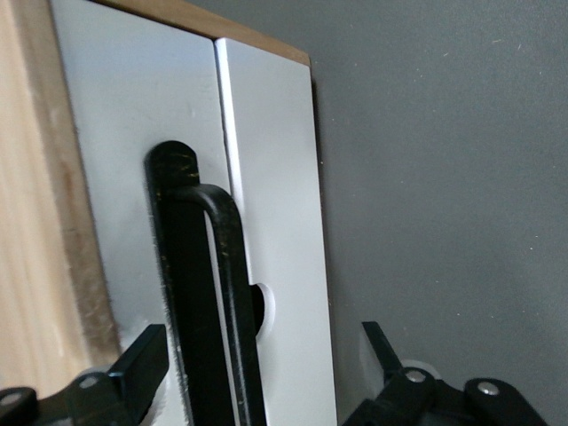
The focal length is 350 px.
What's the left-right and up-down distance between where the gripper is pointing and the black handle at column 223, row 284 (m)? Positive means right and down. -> (-0.018, -0.033)
